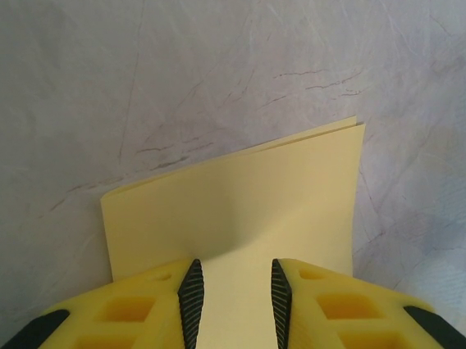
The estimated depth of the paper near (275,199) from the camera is 10.5 cm.
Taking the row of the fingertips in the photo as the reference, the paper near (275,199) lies above it.
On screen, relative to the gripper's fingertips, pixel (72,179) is higher.
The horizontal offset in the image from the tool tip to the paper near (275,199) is 1.3 cm right.
